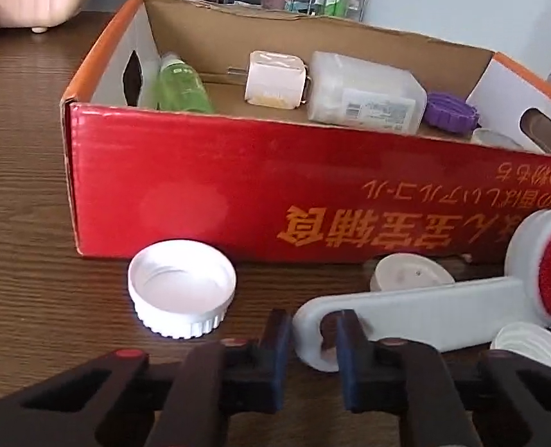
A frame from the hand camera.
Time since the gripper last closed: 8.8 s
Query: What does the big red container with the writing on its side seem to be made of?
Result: Cardboard
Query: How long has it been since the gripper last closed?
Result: 8.8 s
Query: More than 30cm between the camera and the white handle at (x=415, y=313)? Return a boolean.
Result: false
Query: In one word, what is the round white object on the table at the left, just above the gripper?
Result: Cap
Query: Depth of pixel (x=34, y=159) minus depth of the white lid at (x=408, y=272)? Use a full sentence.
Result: The distance from the camera to pixel (x=34, y=159) exceeds that to the white lid at (x=408, y=272) by 4.2cm.
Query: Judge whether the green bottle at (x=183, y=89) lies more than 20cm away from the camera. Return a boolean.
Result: true
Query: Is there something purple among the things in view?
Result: Yes, there is
